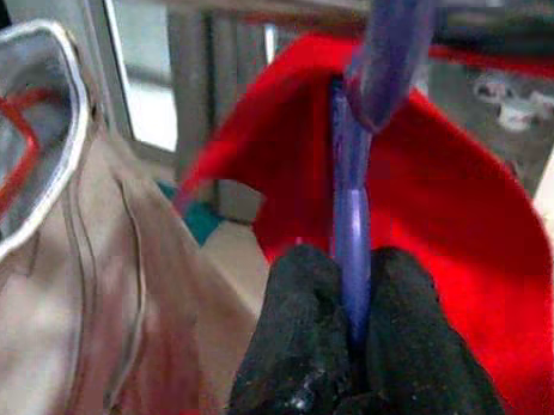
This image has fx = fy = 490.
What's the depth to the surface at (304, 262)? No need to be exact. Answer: It's 81 mm away.
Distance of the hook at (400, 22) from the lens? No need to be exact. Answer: About 61 mm.
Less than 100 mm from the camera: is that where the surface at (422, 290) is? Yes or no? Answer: Yes.
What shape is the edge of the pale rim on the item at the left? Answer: It is curved, like part of a rounded loop.
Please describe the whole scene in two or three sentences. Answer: Two black gripper fingers are at a purple piece that runs up toward a rail along the top of the view. Bright red material is behind it, and a beige item with a pale rim is on the left. The background is blurry, with a bright pane and grey frames.
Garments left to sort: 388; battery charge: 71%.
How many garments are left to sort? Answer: 388 garments
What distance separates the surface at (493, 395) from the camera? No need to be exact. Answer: 59 mm.
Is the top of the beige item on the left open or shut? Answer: It is open, with its grey inside showing.
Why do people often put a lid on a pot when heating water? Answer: A lid keeps heat in, so the water boils sooner.
